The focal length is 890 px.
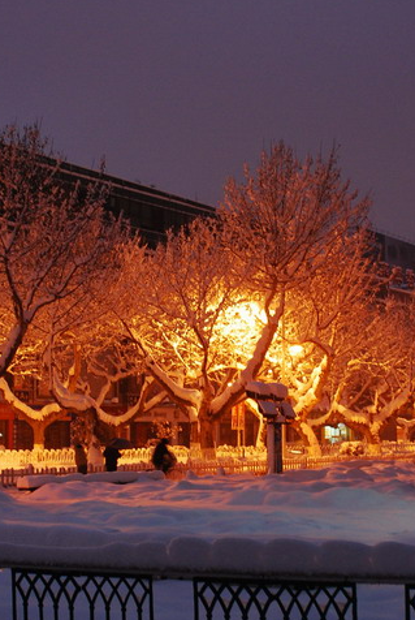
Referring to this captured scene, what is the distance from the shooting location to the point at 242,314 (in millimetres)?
39363

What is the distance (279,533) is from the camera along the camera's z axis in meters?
14.3

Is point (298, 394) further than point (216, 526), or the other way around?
point (298, 394)

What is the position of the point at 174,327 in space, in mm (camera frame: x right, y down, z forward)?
(-1395, 768, 38055)

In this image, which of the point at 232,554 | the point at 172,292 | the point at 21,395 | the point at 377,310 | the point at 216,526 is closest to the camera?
the point at 232,554

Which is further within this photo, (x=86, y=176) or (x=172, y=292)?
(x=86, y=176)

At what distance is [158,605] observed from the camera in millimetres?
10215

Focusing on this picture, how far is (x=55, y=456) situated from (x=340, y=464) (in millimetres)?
12403

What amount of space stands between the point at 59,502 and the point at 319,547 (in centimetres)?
1636

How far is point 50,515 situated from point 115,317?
21.8 metres

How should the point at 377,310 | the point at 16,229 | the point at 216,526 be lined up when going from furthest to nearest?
the point at 377,310 > the point at 16,229 > the point at 216,526

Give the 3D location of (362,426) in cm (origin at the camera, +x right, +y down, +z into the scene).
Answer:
(968, 729, 5499)

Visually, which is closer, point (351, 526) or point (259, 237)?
point (351, 526)

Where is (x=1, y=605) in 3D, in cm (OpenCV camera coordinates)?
(-234, 336, 996)

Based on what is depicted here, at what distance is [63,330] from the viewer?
35129 mm

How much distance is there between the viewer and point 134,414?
4129 cm

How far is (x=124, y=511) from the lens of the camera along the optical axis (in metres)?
17.7

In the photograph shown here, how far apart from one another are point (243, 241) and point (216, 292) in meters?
3.28

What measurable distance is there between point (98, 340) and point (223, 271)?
1156cm

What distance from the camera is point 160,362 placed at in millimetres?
42361

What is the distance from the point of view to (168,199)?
79.6m

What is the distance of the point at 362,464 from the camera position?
3899 centimetres

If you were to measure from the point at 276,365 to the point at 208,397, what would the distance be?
8346 millimetres
